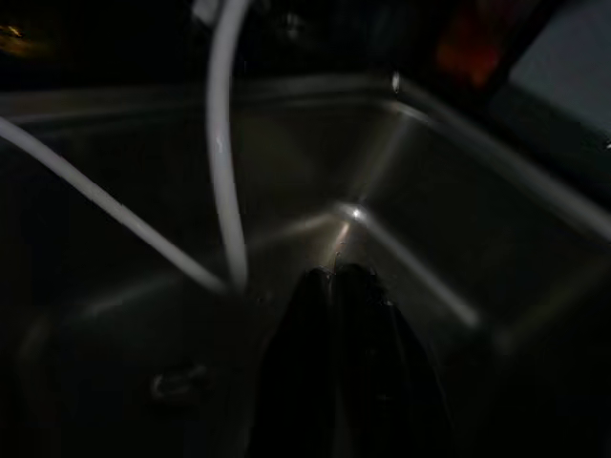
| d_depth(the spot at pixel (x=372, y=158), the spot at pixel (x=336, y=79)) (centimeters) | 8 |
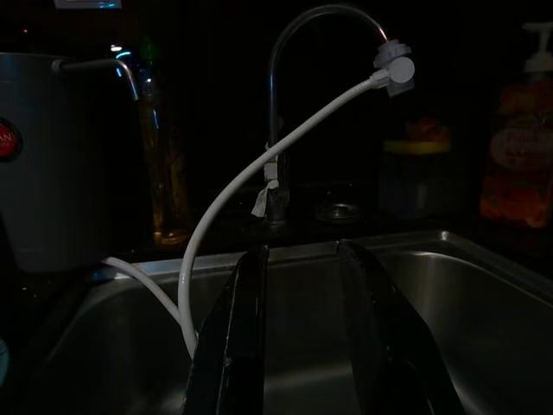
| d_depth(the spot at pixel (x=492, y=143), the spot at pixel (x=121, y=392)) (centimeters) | 9 |
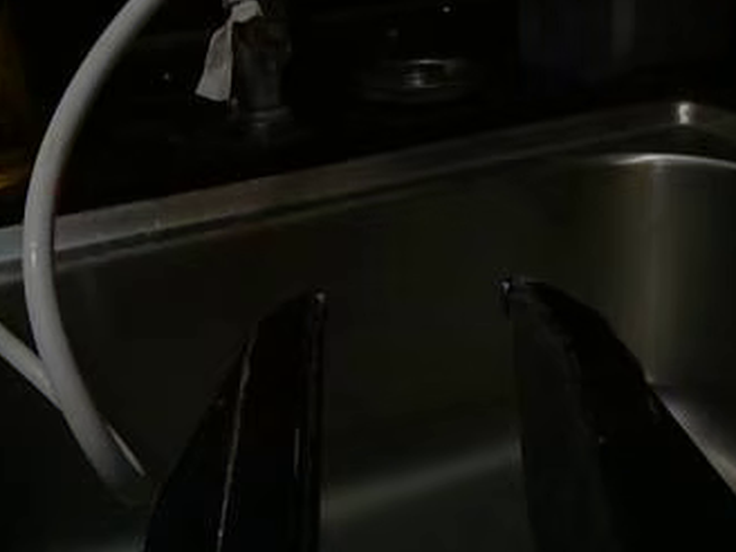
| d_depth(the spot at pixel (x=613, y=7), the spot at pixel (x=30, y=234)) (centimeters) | 24 |
